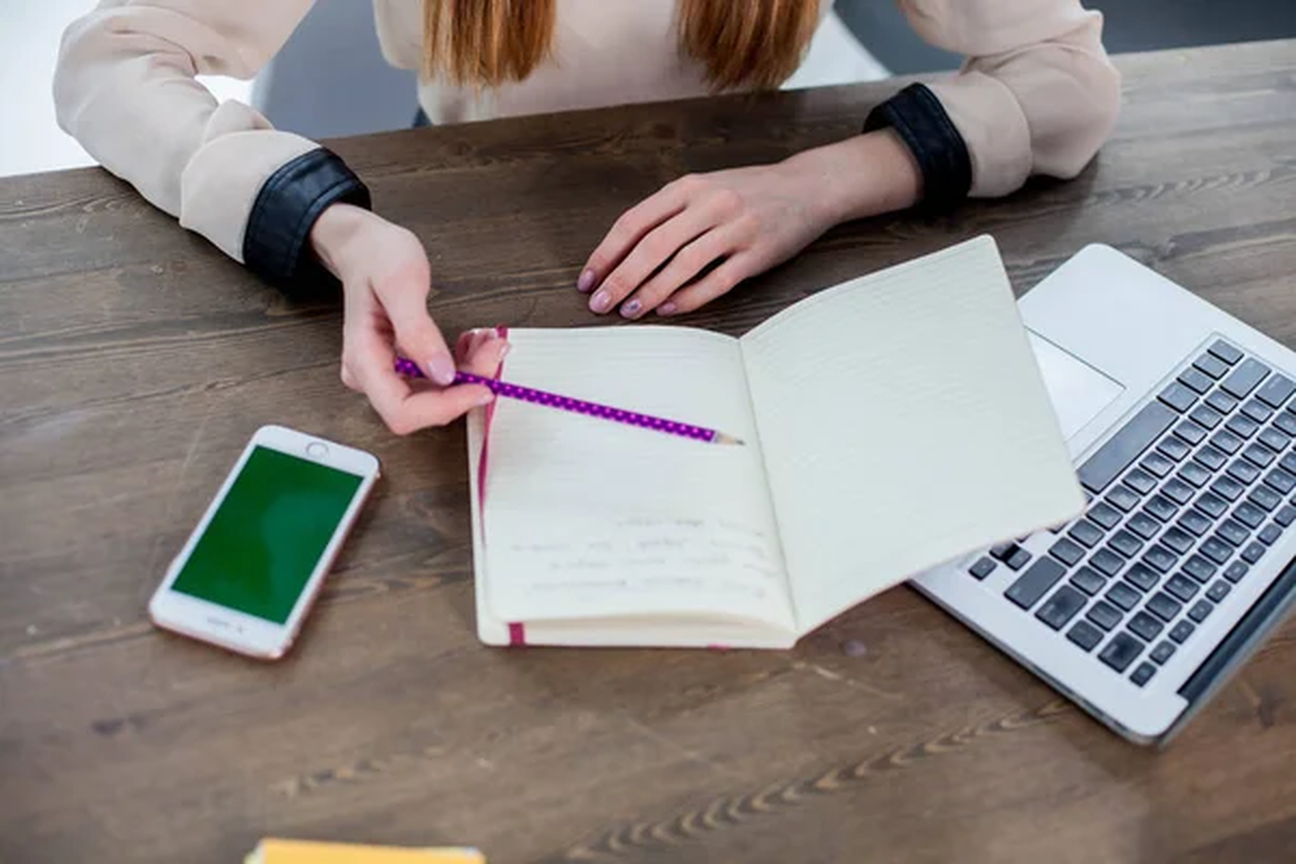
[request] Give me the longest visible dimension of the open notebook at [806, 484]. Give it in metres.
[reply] 0.306 metres
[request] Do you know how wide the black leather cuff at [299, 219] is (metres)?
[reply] 0.064 metres
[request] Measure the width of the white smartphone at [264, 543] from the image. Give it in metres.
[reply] 0.070 metres
